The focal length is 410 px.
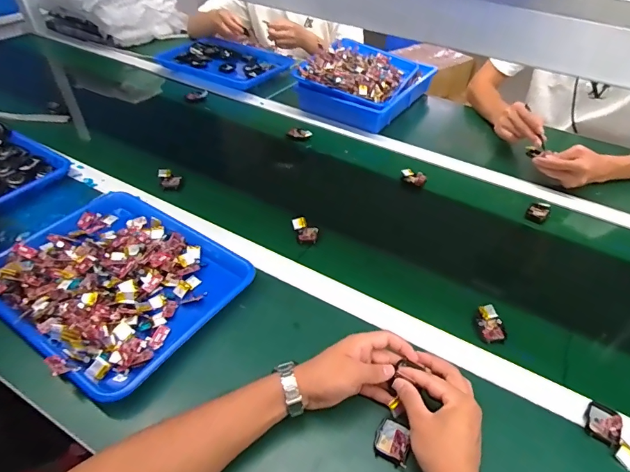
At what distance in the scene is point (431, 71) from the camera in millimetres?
1034

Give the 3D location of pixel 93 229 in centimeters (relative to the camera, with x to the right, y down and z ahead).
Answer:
(-35.5, -1.0, 68.9)

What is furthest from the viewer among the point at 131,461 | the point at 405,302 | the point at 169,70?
the point at 169,70

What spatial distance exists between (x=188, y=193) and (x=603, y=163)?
0.952m

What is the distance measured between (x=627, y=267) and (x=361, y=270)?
751 mm

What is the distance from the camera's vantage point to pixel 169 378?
52.2 centimetres

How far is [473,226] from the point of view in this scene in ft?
2.674

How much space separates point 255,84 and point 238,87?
0.150 feet

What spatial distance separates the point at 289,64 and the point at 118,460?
39.30 inches

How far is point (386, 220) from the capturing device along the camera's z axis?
0.825 meters

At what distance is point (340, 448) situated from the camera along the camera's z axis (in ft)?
1.459

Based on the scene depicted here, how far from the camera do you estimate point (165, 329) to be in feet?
1.800

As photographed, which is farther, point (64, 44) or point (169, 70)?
point (64, 44)

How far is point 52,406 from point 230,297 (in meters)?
0.237

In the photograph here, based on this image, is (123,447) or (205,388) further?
(205,388)

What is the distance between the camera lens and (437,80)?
2.409 metres

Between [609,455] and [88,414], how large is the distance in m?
0.610

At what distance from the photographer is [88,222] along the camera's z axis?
0.692 m

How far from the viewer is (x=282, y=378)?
0.438 meters

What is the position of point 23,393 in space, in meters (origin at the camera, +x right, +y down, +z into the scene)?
(-0.345, 0.187, 0.517)

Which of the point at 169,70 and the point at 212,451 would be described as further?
the point at 169,70

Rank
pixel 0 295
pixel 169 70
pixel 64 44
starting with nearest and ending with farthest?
pixel 0 295
pixel 169 70
pixel 64 44

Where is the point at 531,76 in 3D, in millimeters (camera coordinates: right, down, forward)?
(547, -404, 984)
